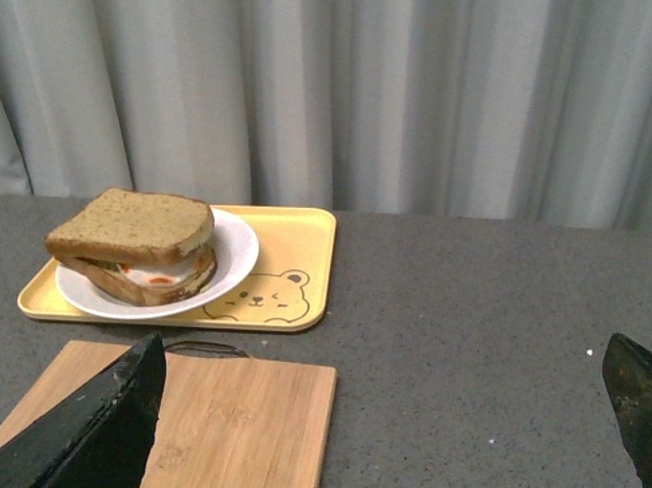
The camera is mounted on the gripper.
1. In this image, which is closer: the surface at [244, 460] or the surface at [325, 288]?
The surface at [244, 460]
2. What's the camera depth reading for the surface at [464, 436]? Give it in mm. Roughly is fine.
407 millimeters
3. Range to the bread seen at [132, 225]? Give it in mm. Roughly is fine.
514 millimeters
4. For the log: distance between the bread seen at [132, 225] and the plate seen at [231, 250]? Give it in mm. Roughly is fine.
109 millimeters
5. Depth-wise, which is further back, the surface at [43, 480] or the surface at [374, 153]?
The surface at [374, 153]
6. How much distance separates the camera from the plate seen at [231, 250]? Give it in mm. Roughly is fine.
579 millimeters
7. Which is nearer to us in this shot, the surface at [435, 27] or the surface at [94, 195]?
The surface at [435, 27]
